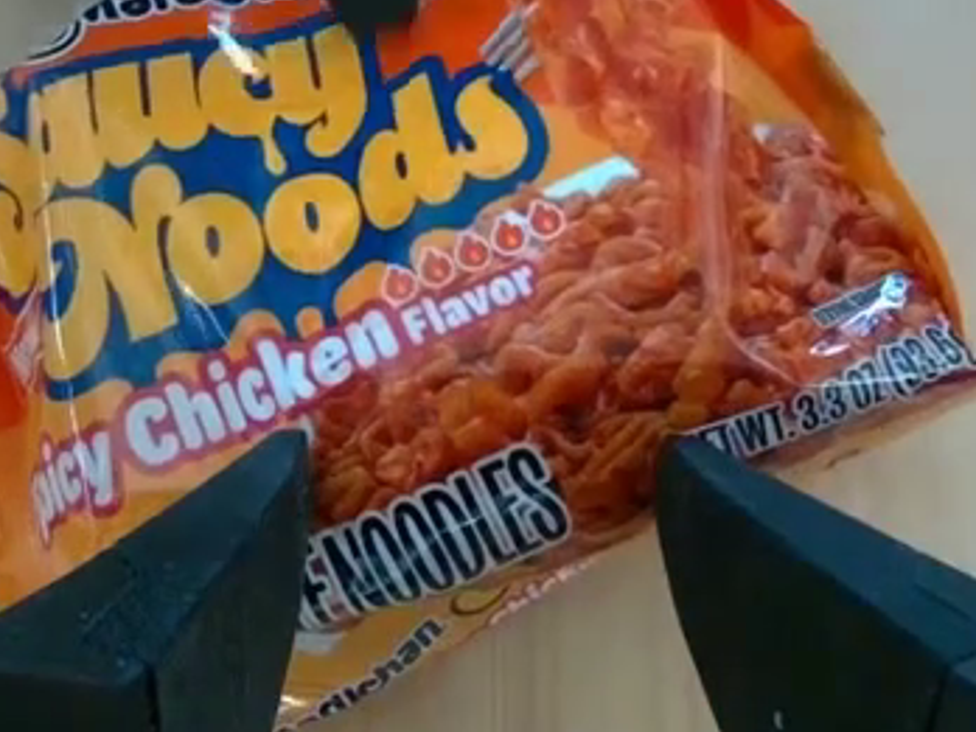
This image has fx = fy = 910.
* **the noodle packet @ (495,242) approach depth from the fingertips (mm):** 12
